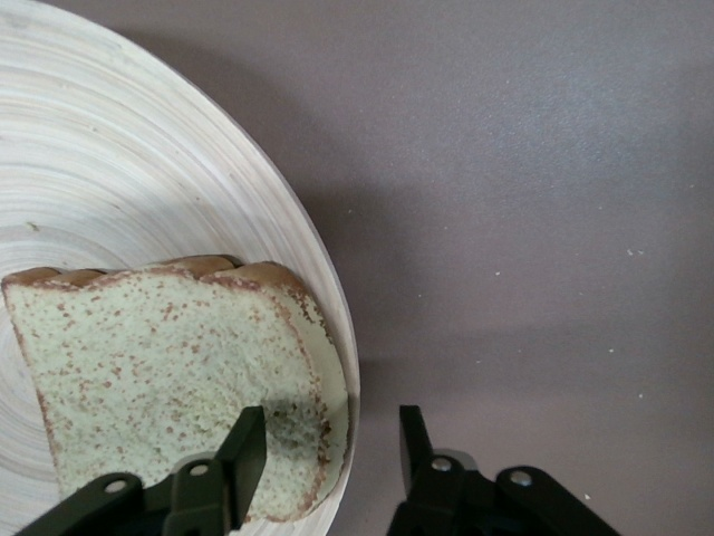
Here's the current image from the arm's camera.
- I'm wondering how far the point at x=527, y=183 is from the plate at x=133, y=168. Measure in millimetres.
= 165
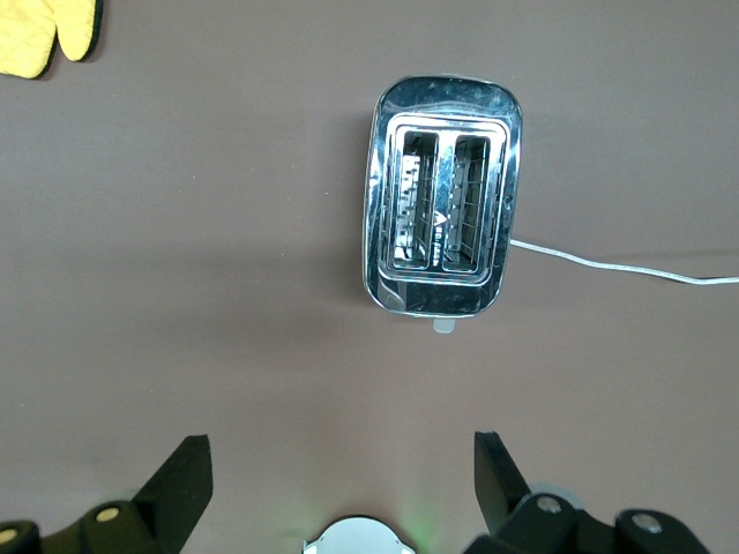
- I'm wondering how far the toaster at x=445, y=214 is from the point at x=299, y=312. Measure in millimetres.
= 299
